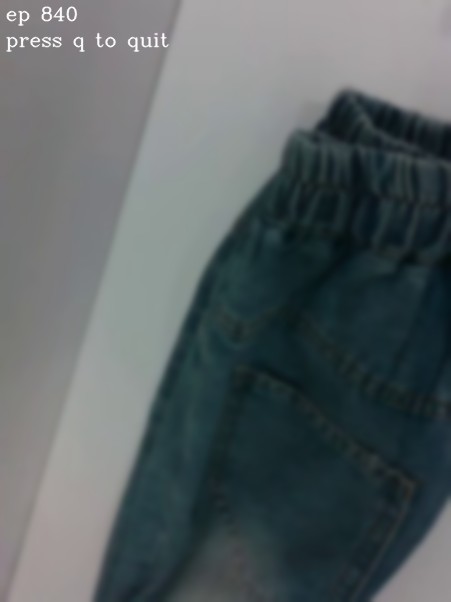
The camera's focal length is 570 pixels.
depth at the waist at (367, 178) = 26 centimetres
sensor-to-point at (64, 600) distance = 50 centimetres
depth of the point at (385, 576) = 32 centimetres
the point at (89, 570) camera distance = 48 centimetres
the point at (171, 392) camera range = 39 centimetres
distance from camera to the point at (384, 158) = 25 centimetres
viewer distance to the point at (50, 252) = 36 centimetres
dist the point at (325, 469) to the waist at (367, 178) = 16 centimetres
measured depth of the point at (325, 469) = 32 centimetres
